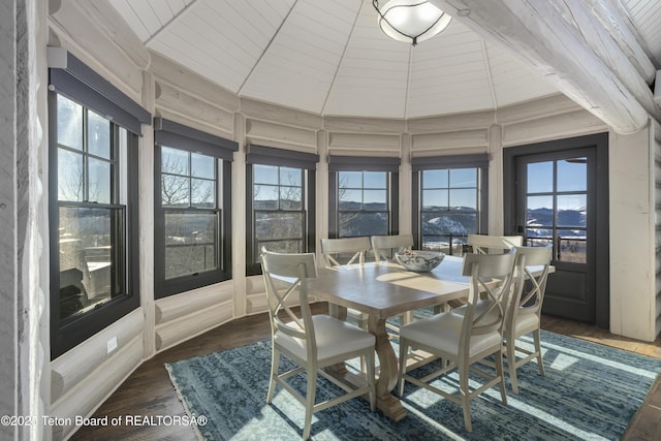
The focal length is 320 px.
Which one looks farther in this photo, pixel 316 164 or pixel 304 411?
pixel 316 164

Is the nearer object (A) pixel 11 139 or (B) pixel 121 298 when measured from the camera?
(A) pixel 11 139

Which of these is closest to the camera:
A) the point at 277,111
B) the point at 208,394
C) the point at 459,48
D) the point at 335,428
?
the point at 335,428

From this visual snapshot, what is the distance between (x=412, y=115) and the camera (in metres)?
4.41

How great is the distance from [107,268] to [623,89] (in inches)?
165

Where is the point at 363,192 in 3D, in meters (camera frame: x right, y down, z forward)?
(0.47, -0.41, 4.69)

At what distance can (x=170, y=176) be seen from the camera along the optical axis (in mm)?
3113

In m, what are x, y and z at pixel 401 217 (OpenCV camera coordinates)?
(1.04, -0.05, 4.73)

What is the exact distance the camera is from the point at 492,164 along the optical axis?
4.25 meters

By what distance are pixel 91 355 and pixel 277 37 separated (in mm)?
3075

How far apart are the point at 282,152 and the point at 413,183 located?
6.38ft

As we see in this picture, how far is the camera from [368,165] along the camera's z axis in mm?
4531

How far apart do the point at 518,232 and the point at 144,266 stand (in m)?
4.29

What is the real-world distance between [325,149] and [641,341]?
400 cm

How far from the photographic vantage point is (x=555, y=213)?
12.8 feet

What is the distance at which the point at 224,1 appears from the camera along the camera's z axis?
2.60 metres

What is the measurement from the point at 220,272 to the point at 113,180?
1.50m

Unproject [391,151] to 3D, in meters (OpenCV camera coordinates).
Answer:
(0.88, -0.99, 4.61)

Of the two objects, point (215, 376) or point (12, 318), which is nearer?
point (12, 318)

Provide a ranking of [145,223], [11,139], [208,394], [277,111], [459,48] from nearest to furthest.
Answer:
[11,139], [208,394], [145,223], [459,48], [277,111]

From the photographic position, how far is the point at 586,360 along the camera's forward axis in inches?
106

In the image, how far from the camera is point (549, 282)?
391 centimetres

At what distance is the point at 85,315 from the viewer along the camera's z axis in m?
2.05
